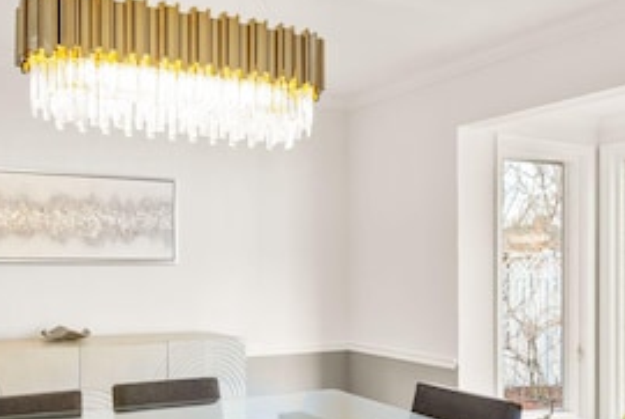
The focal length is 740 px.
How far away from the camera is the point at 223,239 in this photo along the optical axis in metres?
4.54

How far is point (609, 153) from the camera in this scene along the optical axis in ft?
16.2

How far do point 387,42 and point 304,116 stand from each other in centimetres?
151

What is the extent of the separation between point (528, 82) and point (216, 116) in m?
2.07

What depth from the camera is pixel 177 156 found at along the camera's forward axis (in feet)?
14.4

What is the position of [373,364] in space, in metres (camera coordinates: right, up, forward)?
(0.37, -1.00, 4.79)

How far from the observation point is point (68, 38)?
2118 millimetres

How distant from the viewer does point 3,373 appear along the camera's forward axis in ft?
10.8

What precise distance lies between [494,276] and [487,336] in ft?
1.16

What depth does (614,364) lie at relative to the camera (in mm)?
4855

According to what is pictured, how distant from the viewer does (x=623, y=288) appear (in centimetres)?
488

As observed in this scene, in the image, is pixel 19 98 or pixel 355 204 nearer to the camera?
pixel 19 98

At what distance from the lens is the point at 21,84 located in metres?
3.92

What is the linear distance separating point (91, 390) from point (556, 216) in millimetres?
3058

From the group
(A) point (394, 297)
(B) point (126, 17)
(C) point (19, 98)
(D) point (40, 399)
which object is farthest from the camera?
(A) point (394, 297)

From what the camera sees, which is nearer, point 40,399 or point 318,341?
point 40,399

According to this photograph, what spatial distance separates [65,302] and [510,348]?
8.72 feet

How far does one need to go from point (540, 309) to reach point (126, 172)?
2.66 meters

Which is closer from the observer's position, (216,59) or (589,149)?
(216,59)

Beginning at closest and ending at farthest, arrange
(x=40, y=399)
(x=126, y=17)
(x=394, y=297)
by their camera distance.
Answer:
1. (x=126, y=17)
2. (x=40, y=399)
3. (x=394, y=297)

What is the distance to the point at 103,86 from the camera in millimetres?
2227

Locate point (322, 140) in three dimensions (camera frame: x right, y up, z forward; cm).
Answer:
(4, 45, 504)

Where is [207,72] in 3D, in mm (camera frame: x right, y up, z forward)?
(-335, 419, 2326)
